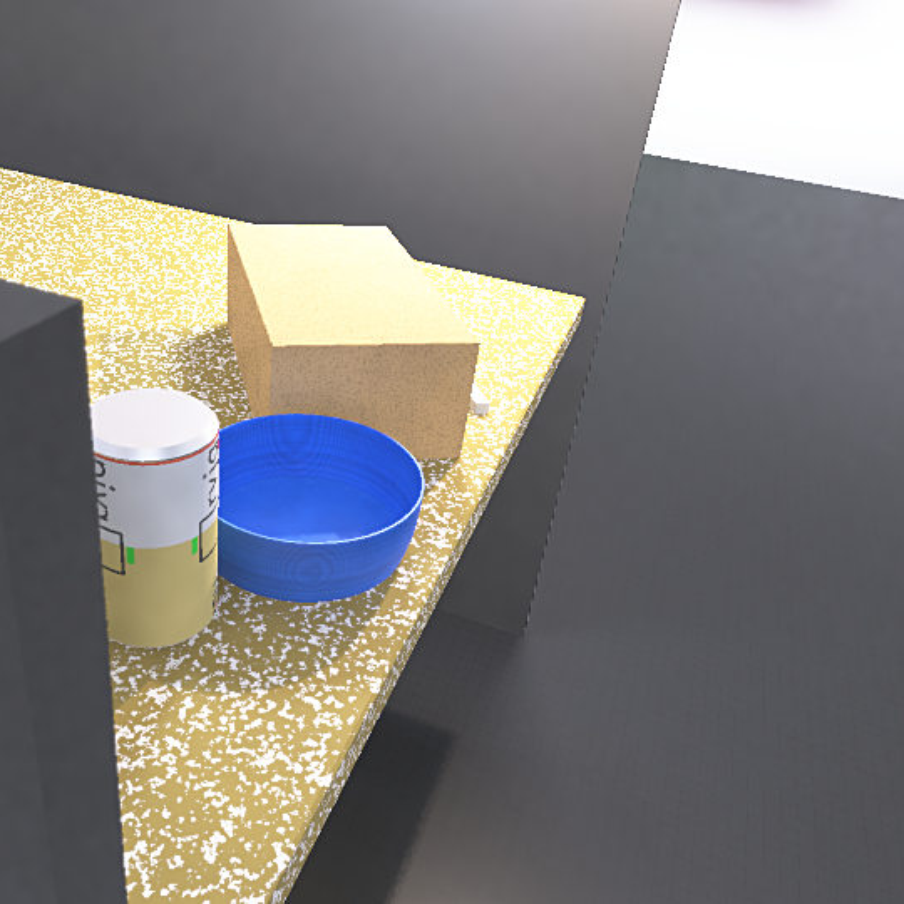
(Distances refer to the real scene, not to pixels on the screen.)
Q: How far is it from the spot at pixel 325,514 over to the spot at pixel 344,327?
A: About 130 mm
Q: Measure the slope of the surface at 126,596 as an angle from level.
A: About 90 deg
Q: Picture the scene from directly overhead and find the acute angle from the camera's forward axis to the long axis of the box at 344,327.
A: About 23 deg
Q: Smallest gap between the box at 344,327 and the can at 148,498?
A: About 126 mm
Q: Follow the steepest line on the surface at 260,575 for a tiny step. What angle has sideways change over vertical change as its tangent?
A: About 10 deg
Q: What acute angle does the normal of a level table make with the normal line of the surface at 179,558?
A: About 90 deg
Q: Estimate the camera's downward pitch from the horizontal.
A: About 30 deg
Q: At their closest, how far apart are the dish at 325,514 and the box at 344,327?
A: About 7 mm
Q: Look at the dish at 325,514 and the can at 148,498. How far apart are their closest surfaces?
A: About 6 mm
